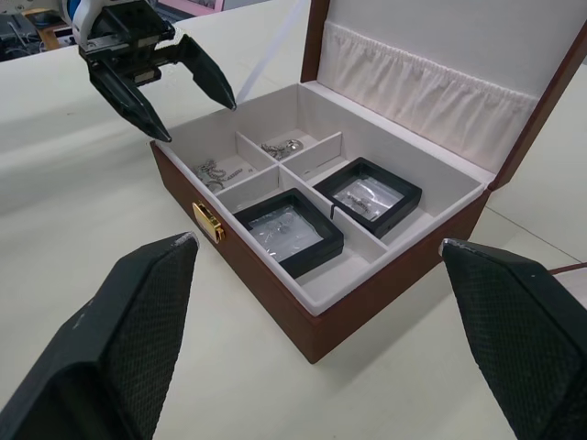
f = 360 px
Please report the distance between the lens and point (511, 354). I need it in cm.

7.3 cm

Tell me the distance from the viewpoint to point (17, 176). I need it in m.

0.359 m

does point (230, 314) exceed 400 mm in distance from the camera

No

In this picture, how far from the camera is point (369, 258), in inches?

10.6 in

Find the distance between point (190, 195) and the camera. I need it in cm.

28.3 cm

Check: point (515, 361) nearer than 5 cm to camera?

No

